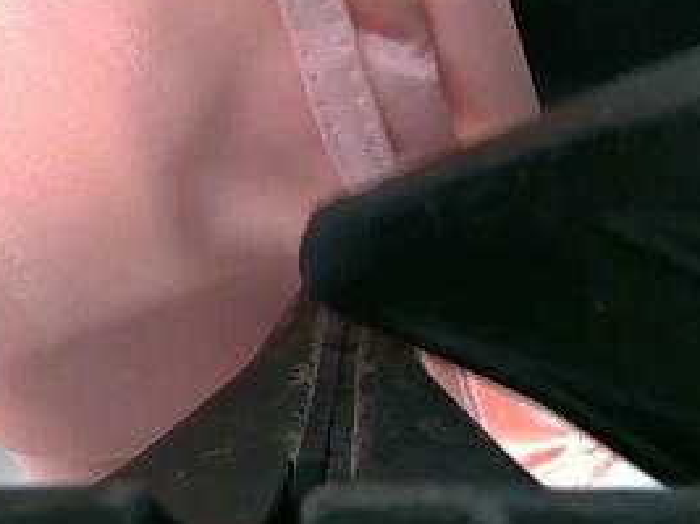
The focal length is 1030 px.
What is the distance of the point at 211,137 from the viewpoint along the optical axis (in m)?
0.133

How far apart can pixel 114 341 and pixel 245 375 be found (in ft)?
0.122

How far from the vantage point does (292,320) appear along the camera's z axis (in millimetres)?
125

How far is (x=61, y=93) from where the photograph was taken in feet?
0.399

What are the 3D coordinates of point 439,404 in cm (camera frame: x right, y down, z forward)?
(0.8, 1.3, 9.6)

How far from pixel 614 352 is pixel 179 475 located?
0.147ft

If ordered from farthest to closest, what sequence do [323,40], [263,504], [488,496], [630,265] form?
[323,40], [630,265], [263,504], [488,496]

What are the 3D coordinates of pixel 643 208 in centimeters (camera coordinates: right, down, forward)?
(2.6, -0.5, 9.0)

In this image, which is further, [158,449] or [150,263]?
[150,263]

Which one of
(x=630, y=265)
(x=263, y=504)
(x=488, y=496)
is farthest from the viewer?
(x=630, y=265)

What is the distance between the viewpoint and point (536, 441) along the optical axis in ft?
0.563

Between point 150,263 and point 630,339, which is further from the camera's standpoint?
point 150,263

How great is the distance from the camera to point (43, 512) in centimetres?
3.4

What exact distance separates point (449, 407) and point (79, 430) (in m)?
0.064

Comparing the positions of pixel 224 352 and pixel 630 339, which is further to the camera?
pixel 224 352

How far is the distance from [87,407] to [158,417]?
0.035ft

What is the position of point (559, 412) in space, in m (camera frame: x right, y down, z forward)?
(0.022, 0.016, 0.107)

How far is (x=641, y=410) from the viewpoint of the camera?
0.103 m

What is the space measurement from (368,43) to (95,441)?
0.214ft

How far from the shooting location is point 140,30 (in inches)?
4.83

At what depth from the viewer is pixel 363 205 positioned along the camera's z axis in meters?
0.107

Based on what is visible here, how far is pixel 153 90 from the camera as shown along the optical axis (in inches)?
4.98

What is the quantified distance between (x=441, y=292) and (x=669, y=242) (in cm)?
2.5
